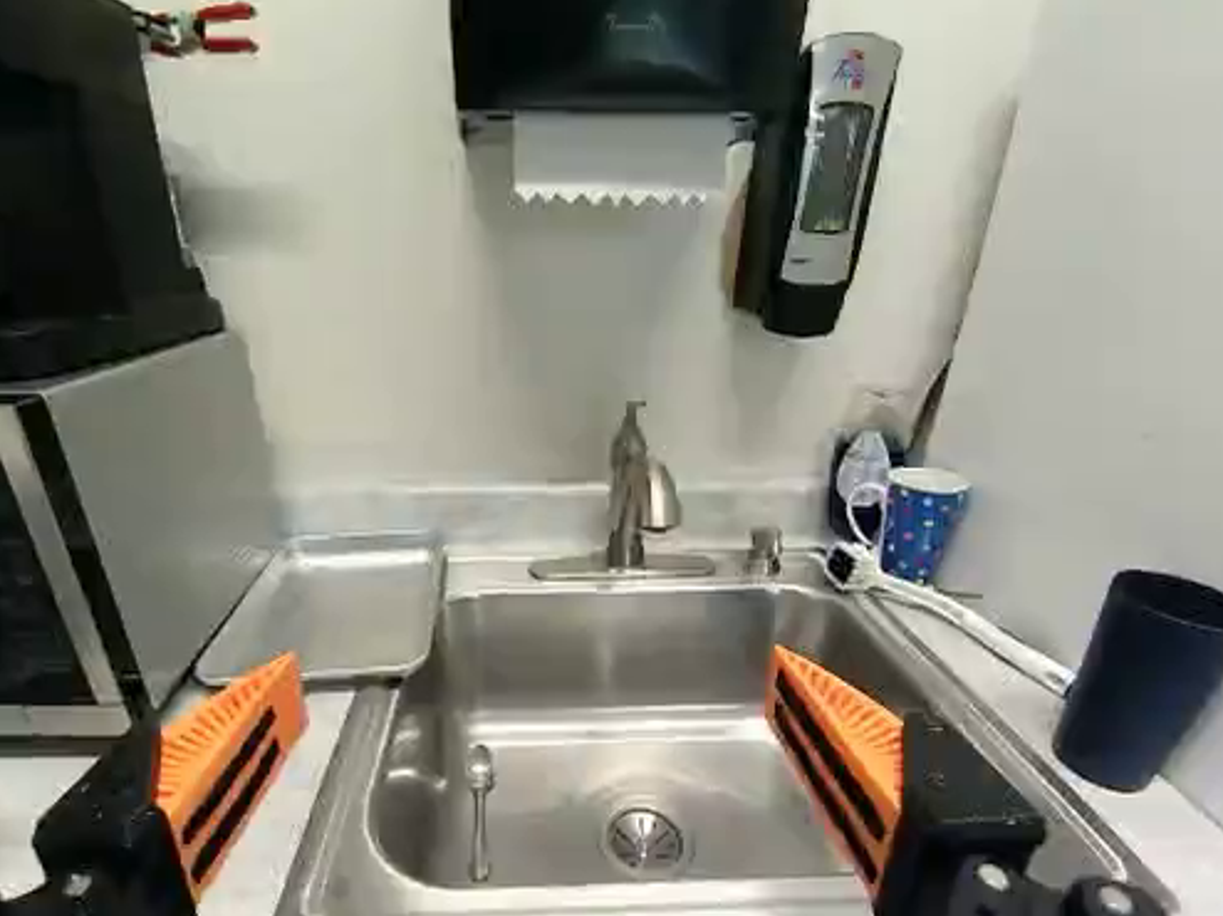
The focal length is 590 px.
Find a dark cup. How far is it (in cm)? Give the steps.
Pixel: (1152, 687)
Edge pixels: (1107, 787), (1192, 581)
Size in the image = √((1192 - 1107)² + (787 - 581)²) = 223 px
Physical size ≈ 18.2 cm
Depth = focal length × physical size / size in the image = 590 × 18.2 / 223 = 48.2 cm
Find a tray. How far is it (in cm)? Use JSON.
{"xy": [330, 605], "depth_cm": 75.0}
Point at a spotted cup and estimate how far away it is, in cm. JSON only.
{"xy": [919, 526], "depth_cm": 73.4}
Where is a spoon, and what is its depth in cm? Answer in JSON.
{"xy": [481, 818], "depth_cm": 69.7}
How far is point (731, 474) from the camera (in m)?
0.891
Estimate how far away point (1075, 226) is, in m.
0.579
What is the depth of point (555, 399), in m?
0.834
